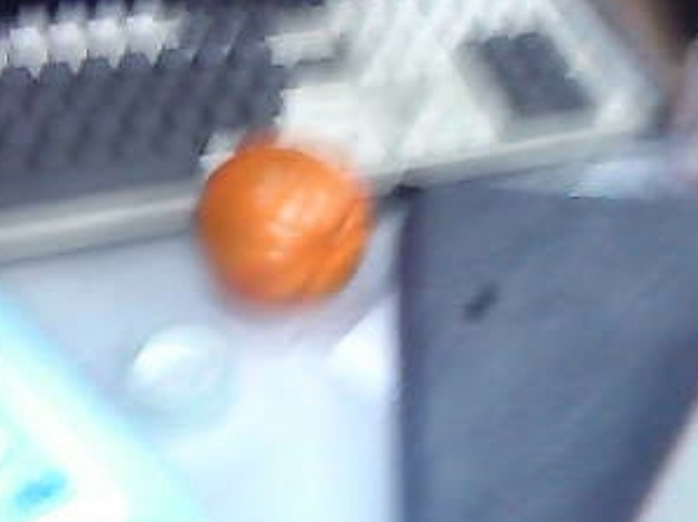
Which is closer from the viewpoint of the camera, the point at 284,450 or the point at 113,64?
the point at 284,450

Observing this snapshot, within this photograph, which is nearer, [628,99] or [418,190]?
[418,190]

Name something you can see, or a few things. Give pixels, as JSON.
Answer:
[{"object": "sleeve", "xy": [642, 509]}]

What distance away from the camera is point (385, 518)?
1.373 feet

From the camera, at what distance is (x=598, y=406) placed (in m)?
0.427

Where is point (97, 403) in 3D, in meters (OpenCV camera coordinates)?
(-0.094, 0.054, 0.412)

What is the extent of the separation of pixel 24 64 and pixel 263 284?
183 millimetres

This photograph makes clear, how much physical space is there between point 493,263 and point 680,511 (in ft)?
0.495

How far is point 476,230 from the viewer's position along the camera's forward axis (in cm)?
50.6

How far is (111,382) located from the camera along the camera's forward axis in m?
0.469

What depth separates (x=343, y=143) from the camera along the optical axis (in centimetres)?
54.7

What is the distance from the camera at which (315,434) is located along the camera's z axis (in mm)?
450

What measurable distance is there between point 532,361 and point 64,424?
0.187 metres

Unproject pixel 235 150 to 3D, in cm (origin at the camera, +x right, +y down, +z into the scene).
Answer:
(-5.5, -5.3, 53.7)

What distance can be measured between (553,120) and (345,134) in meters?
0.115

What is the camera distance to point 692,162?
0.556m

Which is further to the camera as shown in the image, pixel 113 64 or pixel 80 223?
pixel 113 64

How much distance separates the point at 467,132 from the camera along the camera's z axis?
56.6 cm
